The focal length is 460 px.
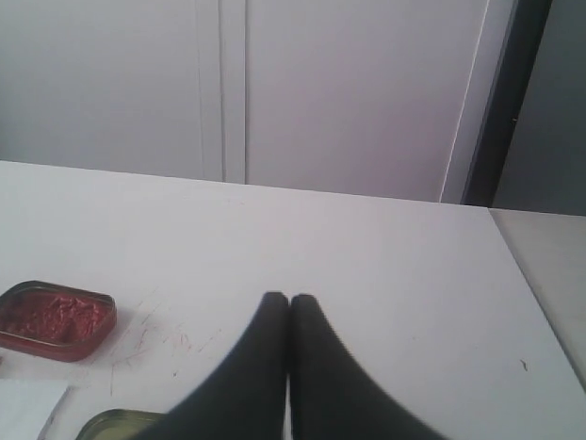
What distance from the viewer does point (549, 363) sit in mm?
523

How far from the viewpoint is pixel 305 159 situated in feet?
3.895

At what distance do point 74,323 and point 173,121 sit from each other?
0.757m

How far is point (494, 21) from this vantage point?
38.94 inches

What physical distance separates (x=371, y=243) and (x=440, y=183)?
0.534 metres

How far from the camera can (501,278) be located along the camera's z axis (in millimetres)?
658

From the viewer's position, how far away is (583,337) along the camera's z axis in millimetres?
574

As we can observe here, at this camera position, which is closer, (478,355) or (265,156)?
(478,355)

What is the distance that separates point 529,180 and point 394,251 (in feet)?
1.813

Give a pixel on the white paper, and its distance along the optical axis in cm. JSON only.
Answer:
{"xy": [24, 407], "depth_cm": 43.1}

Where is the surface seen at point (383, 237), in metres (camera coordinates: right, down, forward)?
(0.143, 0.028, 0.735)

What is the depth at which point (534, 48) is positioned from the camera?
98.1 cm

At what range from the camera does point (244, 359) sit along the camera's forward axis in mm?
84

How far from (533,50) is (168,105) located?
33.24 inches

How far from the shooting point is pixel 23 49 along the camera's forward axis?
1140 mm

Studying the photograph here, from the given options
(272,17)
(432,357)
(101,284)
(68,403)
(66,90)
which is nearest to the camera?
(68,403)

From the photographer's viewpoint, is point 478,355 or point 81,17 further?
point 81,17

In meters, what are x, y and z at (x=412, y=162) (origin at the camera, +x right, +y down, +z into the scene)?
(0.296, -0.143, 1.155)

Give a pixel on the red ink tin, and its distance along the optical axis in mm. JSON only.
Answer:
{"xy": [52, 319], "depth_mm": 516}
